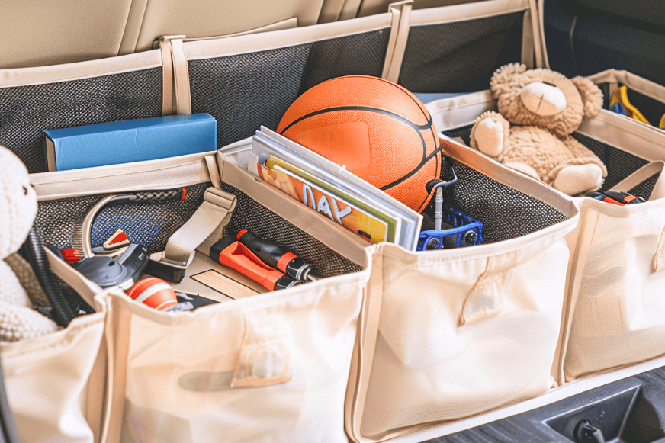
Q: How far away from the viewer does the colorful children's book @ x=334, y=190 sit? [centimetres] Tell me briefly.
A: 139 cm from the camera.
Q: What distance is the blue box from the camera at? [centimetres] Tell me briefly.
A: The blue box sits about 148 cm away.
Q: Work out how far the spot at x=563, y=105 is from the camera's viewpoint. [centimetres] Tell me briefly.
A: The depth is 173 cm.
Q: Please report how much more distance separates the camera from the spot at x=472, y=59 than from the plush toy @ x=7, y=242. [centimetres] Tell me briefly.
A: Approximately 78 cm.
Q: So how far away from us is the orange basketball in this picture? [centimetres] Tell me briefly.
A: About 148 cm.
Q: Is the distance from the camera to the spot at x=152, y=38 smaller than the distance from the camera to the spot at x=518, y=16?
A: yes
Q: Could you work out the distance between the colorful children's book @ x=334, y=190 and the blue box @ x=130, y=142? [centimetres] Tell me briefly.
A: Estimated: 32 cm.
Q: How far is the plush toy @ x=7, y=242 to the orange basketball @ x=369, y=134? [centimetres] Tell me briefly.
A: My estimate is 56 cm.
